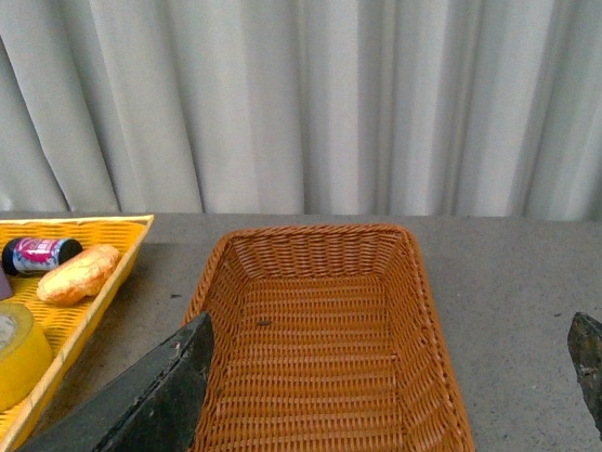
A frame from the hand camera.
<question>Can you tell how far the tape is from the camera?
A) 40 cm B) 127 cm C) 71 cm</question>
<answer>A</answer>
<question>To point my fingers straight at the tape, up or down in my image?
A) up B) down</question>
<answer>B</answer>
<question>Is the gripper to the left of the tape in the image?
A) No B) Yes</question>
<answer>A</answer>
